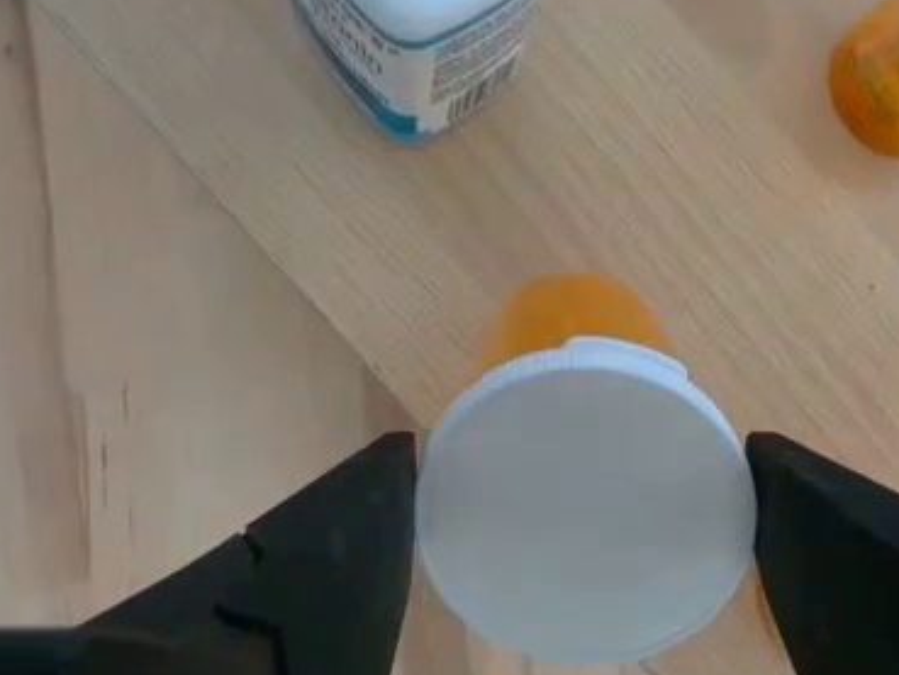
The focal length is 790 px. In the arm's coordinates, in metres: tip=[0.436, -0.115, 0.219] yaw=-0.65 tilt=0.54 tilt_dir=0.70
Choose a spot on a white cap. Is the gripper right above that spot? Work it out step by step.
White cap: at (583, 481)
Going straight down, the gripper lands at: (591, 459)
Gap right in the picture ≈ -0.003 m
Gap up in the picture ≈ -0.002 m
Picture right, in the arm's axes = (cos(yaw), sin(yaw)) = (cos(-0.65), sin(-0.65)) = (0.796, -0.605)
Picture up, in the arm's axes = (-sin(yaw), cos(yaw)) = (0.605, 0.796)
Move = gap right · picture right + gap up · picture up = -0.003 · (0.796, -0.605) + (-0.002) · (0.605, 0.796) = (-0.004, 0.000) m
New position = tip + move = (0.436, -0.115) + (-0.004, 0.000) = (0.432, -0.115) m
Length of the move = √((-0.004)² + 0.000²) = 0.004 m
Lined up (within 0.02 m)? 0.004 < 0.02, so yes
